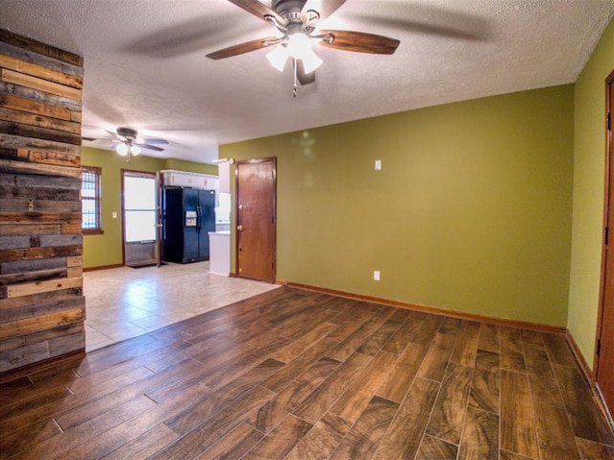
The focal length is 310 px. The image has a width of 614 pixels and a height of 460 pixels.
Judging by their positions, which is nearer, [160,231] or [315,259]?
[315,259]

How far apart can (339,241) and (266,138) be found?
214 centimetres

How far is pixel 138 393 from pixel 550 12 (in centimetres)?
359

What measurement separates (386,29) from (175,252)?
6.40 metres

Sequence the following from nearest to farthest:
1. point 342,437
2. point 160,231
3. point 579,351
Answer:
point 342,437 < point 579,351 < point 160,231

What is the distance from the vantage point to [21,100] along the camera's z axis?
7.16ft

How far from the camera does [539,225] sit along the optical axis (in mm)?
3109

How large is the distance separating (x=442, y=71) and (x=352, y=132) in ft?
5.18

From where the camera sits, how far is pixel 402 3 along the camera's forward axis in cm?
188

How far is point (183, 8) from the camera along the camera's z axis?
1.92 m

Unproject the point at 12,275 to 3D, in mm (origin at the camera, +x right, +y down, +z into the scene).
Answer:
(-2093, 321, 2169)

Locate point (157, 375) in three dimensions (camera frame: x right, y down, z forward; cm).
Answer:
(-110, 107, 224)

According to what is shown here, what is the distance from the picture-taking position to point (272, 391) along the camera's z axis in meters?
2.06

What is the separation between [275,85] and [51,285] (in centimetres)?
259

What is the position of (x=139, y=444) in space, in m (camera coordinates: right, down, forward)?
(-0.86, 1.10, 1.57)

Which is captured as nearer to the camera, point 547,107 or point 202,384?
point 202,384

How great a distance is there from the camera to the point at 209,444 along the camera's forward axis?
1.58 meters

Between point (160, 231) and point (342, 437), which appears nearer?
point (342, 437)

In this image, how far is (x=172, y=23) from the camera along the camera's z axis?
2065 millimetres

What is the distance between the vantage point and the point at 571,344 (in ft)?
9.06

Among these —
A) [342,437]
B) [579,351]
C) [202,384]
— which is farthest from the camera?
[579,351]

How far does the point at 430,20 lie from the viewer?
6.67 ft

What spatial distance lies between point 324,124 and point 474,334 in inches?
126
